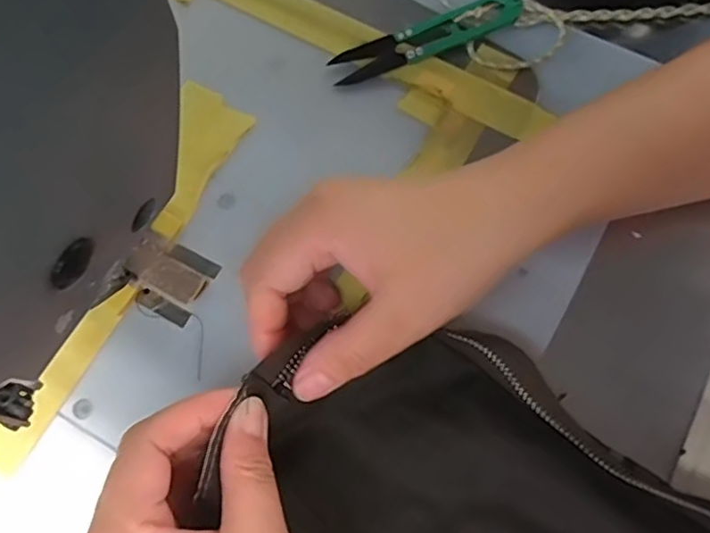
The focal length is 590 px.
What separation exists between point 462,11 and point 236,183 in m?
0.154

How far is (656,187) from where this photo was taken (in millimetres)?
262

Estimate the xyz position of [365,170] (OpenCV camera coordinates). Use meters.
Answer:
(0.005, -0.048, 0.298)

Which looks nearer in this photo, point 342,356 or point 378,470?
point 342,356

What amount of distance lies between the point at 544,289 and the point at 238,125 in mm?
173

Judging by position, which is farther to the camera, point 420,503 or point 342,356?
point 420,503

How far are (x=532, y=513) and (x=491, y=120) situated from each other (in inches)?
7.44

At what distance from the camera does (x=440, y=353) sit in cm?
25.9

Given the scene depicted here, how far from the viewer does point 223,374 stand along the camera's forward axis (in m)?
0.266

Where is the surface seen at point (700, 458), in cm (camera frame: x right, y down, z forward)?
(15.4, 8.5, 27.1)

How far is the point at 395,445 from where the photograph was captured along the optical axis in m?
0.250

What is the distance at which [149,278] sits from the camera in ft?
0.898

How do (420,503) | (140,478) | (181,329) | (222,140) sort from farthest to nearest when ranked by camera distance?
(222,140) > (181,329) > (420,503) > (140,478)

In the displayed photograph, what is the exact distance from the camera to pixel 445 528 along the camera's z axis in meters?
0.244

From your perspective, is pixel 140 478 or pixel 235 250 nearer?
pixel 140 478

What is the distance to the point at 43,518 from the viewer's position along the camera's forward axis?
0.249m

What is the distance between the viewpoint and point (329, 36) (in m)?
0.329

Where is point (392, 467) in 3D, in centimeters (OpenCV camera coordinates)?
(1.6, 8.3, 24.8)

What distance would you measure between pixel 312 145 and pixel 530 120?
114 millimetres

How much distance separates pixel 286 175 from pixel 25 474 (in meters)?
0.180

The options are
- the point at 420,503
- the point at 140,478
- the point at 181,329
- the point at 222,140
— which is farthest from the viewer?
the point at 222,140

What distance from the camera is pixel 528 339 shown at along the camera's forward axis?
0.275 metres
